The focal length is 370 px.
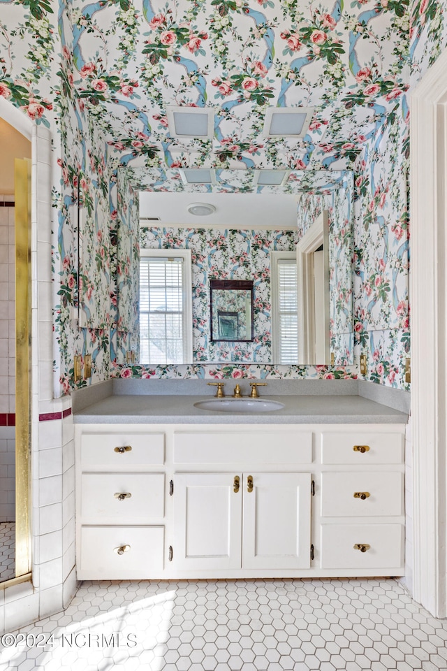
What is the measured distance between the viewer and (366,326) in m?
2.10

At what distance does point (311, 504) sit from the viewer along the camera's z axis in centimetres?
165

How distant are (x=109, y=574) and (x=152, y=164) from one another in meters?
2.12

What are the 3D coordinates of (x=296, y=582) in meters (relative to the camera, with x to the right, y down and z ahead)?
(0.34, 1.14, 1.69)

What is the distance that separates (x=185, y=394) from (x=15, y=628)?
1.23 metres

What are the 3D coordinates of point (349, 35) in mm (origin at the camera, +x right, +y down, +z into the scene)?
(536, -1274, 1555)

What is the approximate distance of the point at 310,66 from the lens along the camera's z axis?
62.8 inches

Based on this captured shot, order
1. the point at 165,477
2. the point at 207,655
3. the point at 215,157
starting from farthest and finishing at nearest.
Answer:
the point at 215,157
the point at 165,477
the point at 207,655

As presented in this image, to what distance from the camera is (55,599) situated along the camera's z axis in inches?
58.7

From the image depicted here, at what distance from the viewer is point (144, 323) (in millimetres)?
2176

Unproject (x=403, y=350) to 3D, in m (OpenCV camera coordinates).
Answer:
(0.84, 0.07, 1.70)

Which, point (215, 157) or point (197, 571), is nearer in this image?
point (197, 571)

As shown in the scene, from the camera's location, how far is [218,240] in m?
2.17

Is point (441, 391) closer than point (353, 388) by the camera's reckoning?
Yes

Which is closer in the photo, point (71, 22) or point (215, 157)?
point (71, 22)

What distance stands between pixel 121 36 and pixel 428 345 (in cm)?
180

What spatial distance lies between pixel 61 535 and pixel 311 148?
2.24 meters

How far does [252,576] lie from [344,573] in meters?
0.42

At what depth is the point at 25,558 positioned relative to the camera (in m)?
1.50

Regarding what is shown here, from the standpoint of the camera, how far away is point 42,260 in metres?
1.49

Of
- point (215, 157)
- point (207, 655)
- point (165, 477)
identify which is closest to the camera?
point (207, 655)

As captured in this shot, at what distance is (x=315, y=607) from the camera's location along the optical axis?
1532mm

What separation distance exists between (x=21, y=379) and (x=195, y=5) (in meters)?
1.70
